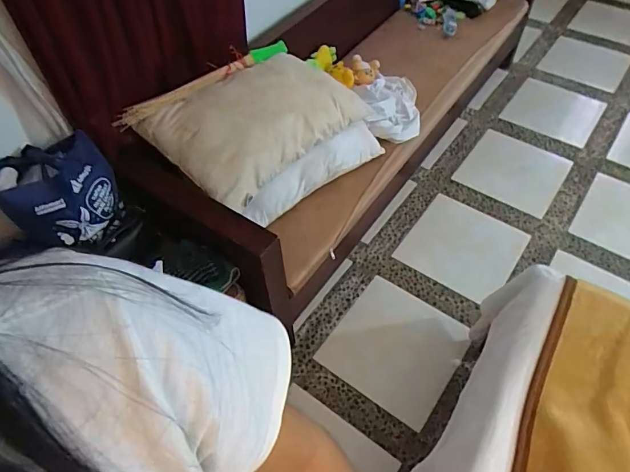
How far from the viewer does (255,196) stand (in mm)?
1223

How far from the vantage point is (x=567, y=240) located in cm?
175.6

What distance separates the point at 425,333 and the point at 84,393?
1.42 m

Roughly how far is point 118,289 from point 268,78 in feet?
4.15

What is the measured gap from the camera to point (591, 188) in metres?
1.87

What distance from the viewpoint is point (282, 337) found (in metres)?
0.31

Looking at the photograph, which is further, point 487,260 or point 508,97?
point 508,97

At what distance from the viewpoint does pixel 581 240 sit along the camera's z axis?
1760mm

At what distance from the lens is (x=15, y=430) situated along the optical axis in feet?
0.56

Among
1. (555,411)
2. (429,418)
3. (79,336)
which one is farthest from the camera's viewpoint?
(429,418)

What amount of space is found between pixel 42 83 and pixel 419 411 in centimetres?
135.8

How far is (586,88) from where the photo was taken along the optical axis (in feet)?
8.02

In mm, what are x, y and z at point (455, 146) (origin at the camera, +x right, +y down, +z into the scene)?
(651, -416, 2074)

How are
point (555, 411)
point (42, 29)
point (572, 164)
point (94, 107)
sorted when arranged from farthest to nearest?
point (572, 164) > point (94, 107) > point (42, 29) > point (555, 411)

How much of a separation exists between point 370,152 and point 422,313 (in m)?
0.58

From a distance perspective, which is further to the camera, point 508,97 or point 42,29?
point 508,97

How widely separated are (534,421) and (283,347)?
2.334 ft

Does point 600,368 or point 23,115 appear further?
point 23,115

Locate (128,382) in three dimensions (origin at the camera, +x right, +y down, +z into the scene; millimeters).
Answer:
(-79, 62, 190)

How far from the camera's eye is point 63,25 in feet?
3.56

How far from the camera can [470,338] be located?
1.49m

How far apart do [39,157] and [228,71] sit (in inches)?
24.57

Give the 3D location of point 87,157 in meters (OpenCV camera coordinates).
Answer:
(-0.576, -0.200, 1.134)
